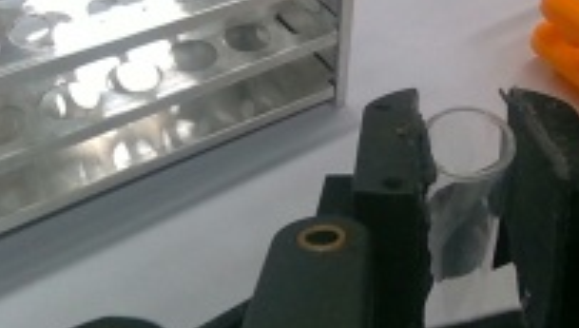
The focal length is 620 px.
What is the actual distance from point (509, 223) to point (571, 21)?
195 mm

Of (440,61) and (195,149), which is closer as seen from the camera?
(195,149)

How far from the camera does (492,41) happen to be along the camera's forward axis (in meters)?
0.32

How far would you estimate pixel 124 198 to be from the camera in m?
0.26

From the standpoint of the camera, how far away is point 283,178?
0.26 metres

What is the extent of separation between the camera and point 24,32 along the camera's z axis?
0.20m

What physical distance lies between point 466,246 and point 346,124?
6.88 inches

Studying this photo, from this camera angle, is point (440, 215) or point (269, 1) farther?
point (269, 1)

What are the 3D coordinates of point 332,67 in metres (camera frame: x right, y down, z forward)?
(0.019, -0.042, 0.270)

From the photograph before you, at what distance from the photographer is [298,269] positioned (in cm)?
6.9

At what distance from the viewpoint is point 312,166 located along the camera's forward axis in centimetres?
26.3

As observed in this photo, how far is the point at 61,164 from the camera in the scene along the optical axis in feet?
0.76

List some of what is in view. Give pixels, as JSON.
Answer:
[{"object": "clear glass test tube", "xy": [466, 166]}]

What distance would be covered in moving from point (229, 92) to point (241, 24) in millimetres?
28

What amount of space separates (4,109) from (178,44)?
0.06 metres

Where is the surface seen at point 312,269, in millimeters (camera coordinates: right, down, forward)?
(3, 11, 69)

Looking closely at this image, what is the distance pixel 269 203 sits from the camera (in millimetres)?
250

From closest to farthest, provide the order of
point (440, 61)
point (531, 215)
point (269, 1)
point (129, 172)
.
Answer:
1. point (531, 215)
2. point (269, 1)
3. point (129, 172)
4. point (440, 61)
